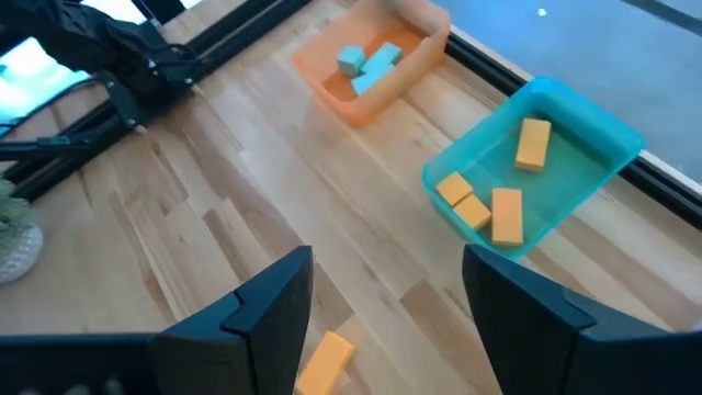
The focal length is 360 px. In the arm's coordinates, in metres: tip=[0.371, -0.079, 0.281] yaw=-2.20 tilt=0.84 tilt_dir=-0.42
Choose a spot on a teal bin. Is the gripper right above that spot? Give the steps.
Teal bin: at (565, 176)
Going straight down, the gripper lands at: (433, 339)
Error right in the image ≈ 0.162 m
Error up in the image ≈ 0.170 m
Image right, in the arm's axes = (cos(yaw), sin(yaw)) = (cos(-2.20), sin(-2.20)) = (-0.589, -0.808)
Image up, in the arm's axes = (-sin(yaw), cos(yaw)) = (0.808, -0.589)
Move = error right × image right + error up × image up = 0.162 × (-0.589, -0.808) + 0.170 × (0.808, -0.589) = (0.042, -0.231) m
Goal = tip + move = (0.371, -0.079) + (0.042, -0.231) = (0.413, -0.310) m
Length of the move = √(0.042² + (-0.231)²) = 0.235 m
Lined up (within 0.02 m)? 0.235 ≥ 0.02, so no
